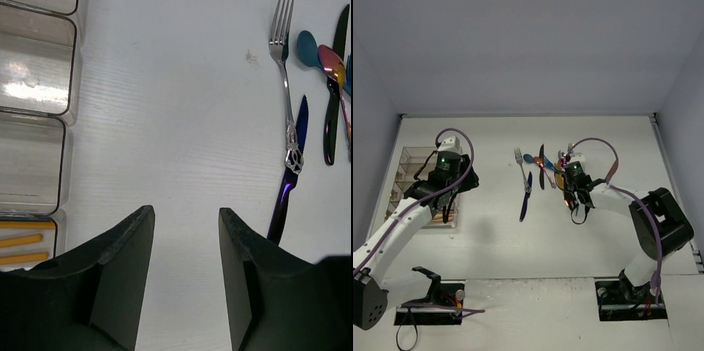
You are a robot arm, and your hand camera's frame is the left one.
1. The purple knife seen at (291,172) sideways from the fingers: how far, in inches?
Right: 4.7 in.
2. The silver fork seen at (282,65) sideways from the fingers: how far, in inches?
Right: 4.2 in.
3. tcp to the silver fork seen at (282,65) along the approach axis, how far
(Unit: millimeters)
244 mm.
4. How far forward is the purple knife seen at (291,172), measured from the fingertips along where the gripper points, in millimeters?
148 mm.
